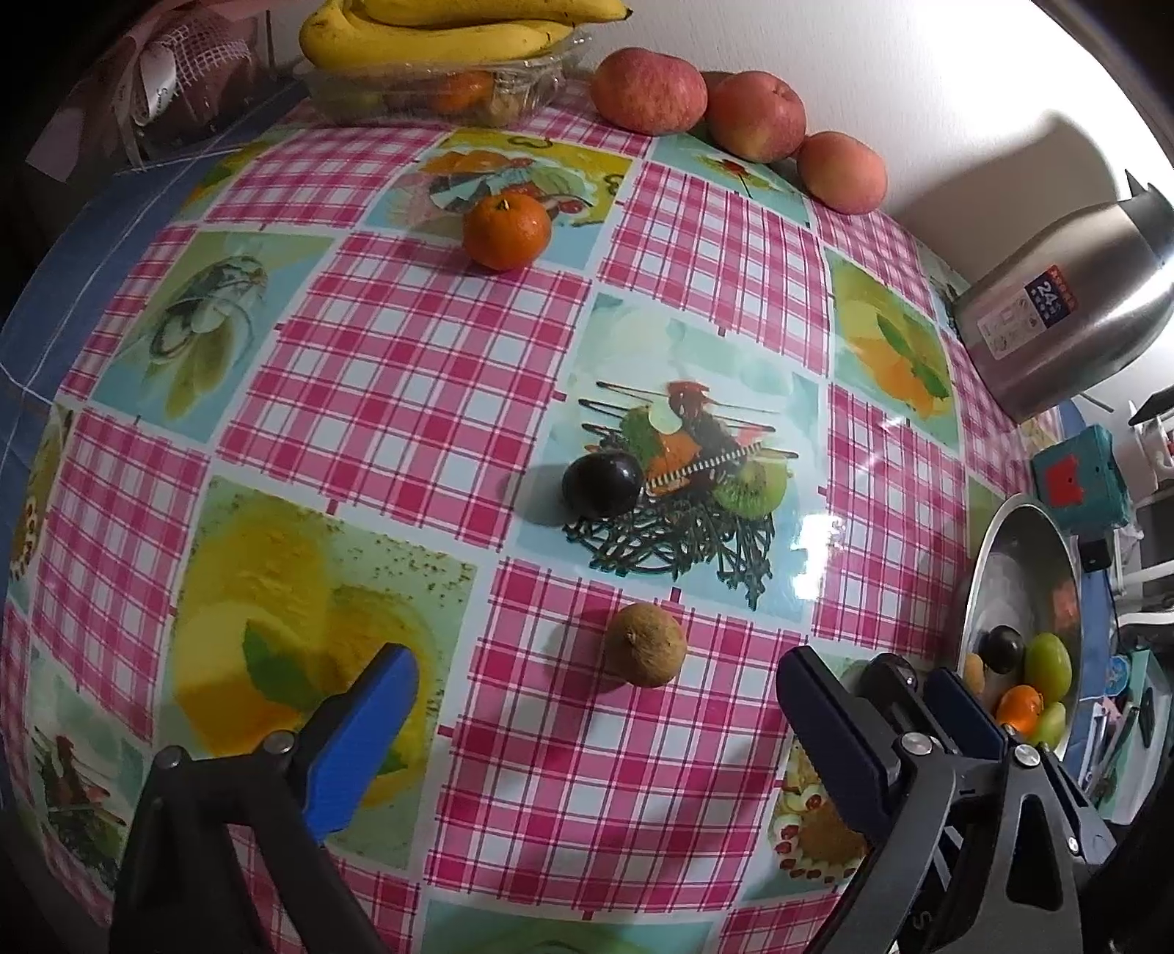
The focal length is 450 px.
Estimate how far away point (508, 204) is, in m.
0.146
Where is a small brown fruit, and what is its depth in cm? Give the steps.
Pixel: (646, 647)
Edge pixels: (645, 603), (645, 687)
Span in pixels = 687 - 603 = 84 px
Real span ≈ 2.6 cm
Depth = focal length · real span / span in pixels = 450 · 2.6 / 84 = 13.9 cm
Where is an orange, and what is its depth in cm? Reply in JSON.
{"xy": [507, 230], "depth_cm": 14.8}
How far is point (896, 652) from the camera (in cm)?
17.1
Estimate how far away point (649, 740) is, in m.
0.142
